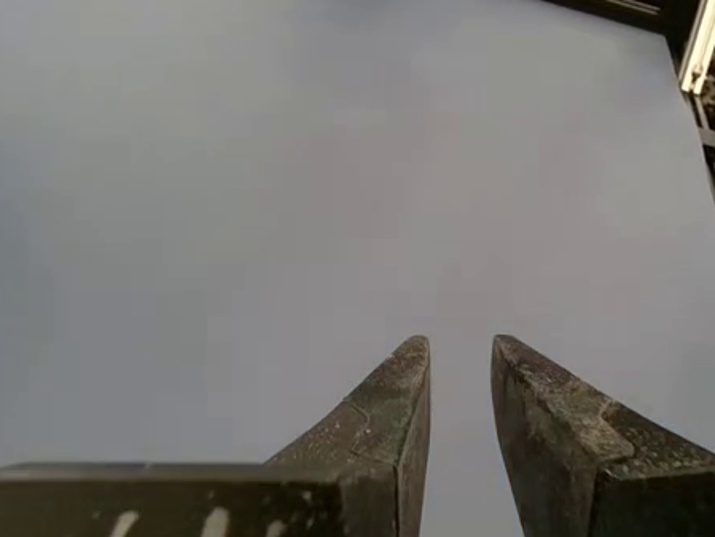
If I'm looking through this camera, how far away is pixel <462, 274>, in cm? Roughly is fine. 30 centimeters from the camera.
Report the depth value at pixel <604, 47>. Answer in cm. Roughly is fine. 50 centimeters, roughly.
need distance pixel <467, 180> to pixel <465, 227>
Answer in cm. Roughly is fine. Looks like 4 centimeters.
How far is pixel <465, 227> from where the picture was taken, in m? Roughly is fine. Close to 0.33 meters.
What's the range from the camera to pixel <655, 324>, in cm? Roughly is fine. Roughly 29 centimeters from the viewpoint.
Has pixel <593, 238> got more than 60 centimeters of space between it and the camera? nope
